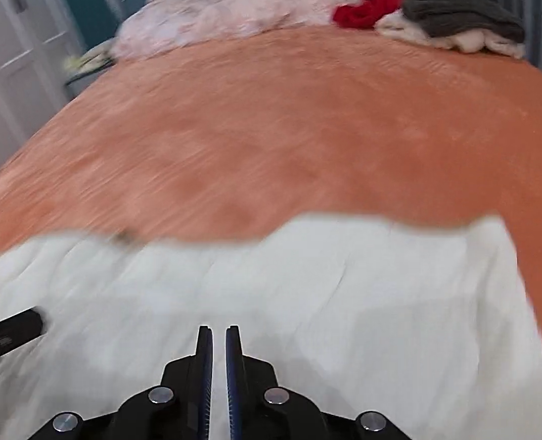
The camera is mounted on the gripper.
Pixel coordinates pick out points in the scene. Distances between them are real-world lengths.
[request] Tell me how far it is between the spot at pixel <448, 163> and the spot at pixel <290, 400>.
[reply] Around 366 mm.
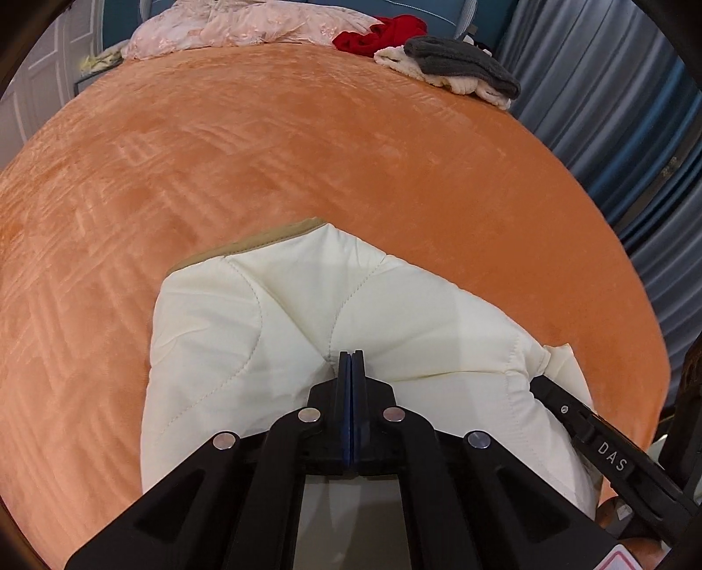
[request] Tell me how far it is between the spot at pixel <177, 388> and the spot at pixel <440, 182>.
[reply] Around 337 mm.
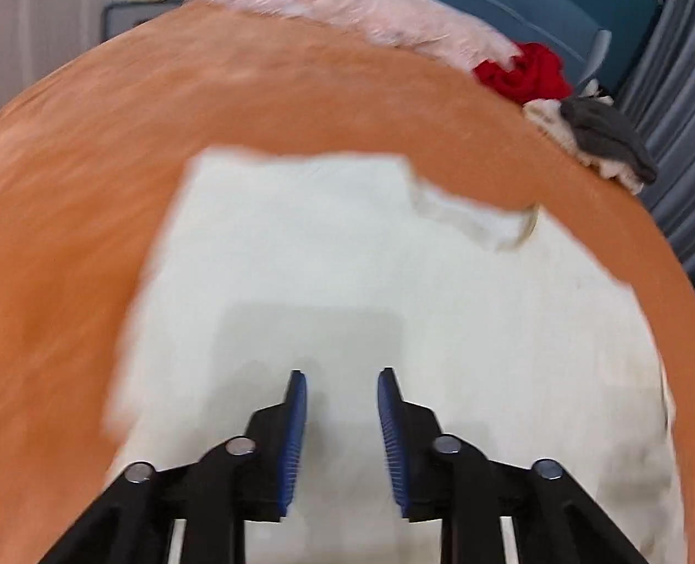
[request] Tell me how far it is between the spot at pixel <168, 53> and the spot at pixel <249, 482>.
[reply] Around 680 mm.
